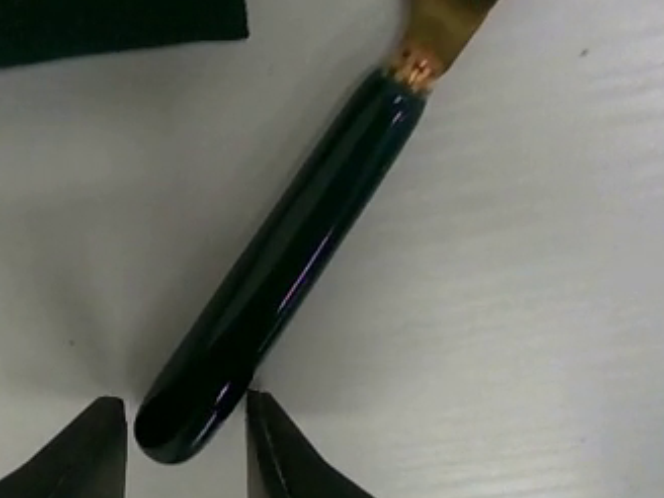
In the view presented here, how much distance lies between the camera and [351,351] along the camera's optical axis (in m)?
0.145

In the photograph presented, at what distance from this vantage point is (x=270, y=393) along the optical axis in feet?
0.489

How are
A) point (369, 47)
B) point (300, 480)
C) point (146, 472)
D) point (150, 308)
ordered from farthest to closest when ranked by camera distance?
point (146, 472), point (150, 308), point (369, 47), point (300, 480)

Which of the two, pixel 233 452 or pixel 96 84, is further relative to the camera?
pixel 233 452

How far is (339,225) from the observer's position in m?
0.126

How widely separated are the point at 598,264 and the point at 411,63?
1.85 inches

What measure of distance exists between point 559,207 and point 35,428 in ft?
0.350

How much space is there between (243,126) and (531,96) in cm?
4.2

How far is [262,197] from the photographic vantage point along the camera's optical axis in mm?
129

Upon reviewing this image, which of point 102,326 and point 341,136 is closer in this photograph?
point 341,136

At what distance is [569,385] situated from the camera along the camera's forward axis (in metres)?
0.149

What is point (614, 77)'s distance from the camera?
0.401 ft

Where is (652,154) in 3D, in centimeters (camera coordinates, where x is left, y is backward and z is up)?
(-4.7, -12.8, 1.4)

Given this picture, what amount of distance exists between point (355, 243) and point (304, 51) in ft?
0.107

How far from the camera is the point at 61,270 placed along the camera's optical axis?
13.5 centimetres

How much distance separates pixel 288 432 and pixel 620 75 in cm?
7.0

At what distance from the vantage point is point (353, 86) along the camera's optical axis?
12.1cm

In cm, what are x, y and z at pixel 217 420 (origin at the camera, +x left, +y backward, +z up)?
(2.1, -14.4, -3.1)

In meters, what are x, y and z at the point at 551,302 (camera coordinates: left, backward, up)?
(-0.036, -0.140, -0.009)

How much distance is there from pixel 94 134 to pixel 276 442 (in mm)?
55

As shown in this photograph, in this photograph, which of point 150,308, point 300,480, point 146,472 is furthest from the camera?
point 146,472

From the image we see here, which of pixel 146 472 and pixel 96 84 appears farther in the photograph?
pixel 146 472

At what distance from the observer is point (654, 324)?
14.3 cm
